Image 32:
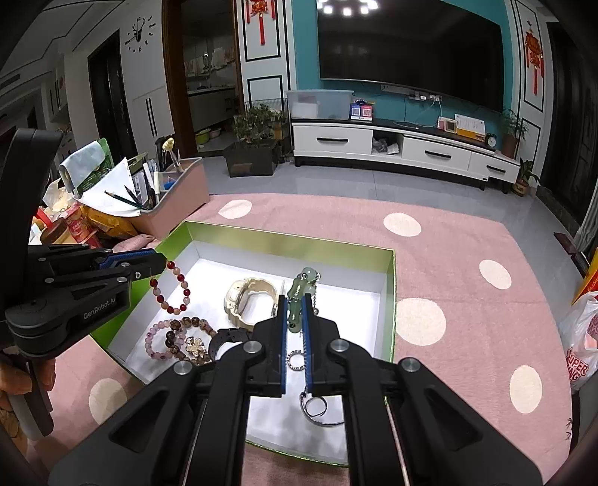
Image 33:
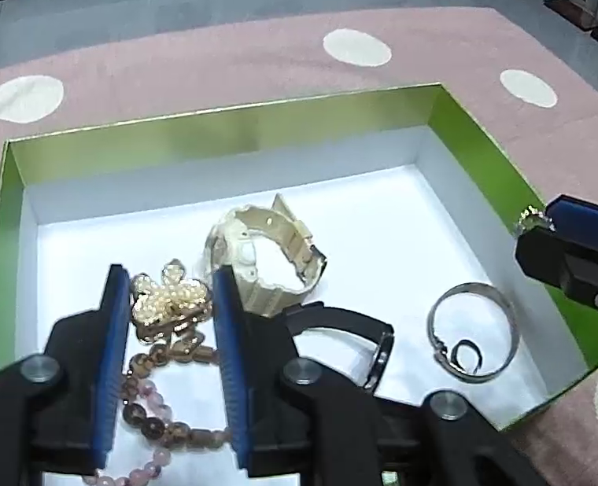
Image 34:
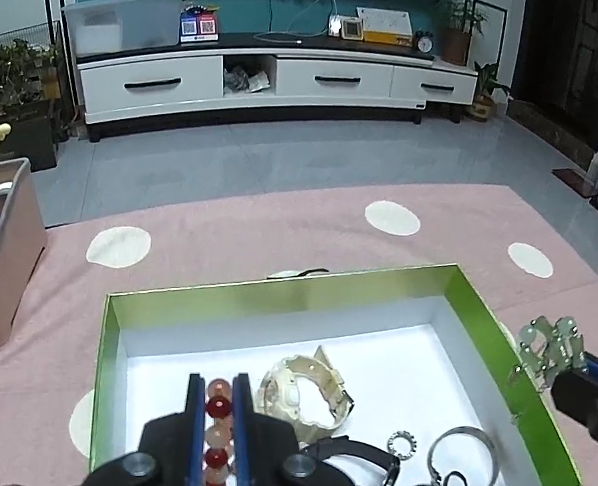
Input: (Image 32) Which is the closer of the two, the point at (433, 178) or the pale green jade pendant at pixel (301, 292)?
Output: The pale green jade pendant at pixel (301, 292)
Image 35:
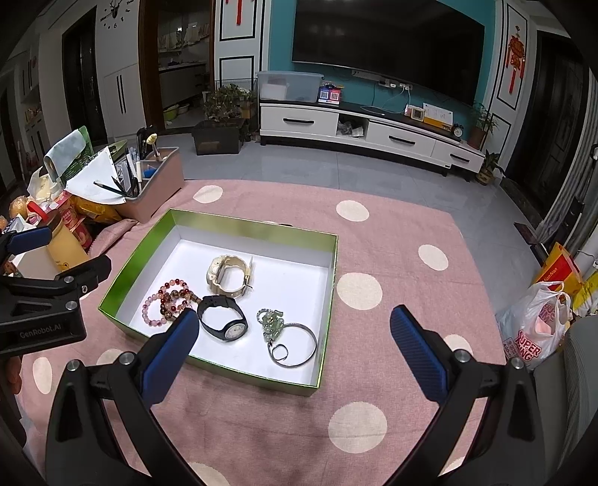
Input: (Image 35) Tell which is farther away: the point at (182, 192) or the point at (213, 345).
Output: The point at (182, 192)
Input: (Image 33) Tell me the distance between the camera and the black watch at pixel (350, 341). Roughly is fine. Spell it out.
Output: Twenty-six centimetres
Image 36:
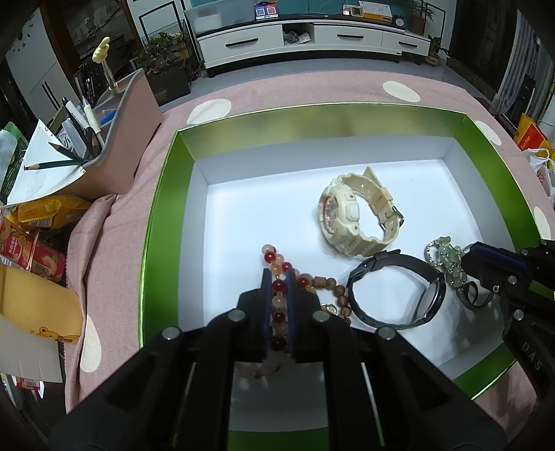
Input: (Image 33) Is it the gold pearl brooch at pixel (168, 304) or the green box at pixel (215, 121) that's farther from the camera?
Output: The green box
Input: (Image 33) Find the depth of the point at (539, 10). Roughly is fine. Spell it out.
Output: One hundred eighty-six centimetres
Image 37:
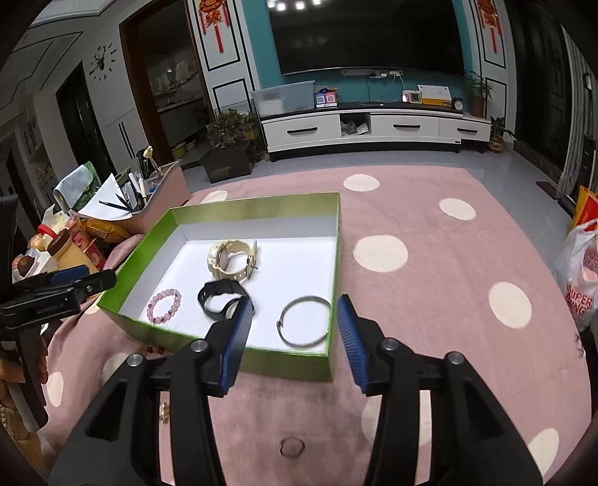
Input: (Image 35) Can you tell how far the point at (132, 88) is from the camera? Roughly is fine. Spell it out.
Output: One hundred sixty-one centimetres
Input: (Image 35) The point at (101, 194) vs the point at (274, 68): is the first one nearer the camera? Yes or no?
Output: Yes
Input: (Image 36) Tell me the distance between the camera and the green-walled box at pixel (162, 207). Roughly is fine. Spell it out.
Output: Twelve centimetres
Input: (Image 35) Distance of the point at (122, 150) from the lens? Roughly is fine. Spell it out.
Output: Forty-three centimetres
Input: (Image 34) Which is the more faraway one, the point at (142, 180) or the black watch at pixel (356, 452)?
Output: The point at (142, 180)
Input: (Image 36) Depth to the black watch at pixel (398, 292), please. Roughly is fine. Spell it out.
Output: Fourteen centimetres
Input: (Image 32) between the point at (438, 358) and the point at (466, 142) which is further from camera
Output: The point at (466, 142)
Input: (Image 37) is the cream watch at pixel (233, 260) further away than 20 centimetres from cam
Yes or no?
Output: Yes
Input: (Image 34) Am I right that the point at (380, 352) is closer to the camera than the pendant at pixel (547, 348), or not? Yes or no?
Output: No
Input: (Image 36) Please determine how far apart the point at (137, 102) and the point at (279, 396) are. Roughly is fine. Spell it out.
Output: Thirty-seven centimetres
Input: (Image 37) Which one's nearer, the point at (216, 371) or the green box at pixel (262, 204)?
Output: The point at (216, 371)
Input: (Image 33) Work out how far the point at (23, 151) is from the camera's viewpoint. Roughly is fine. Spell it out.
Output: Twenty-three centimetres
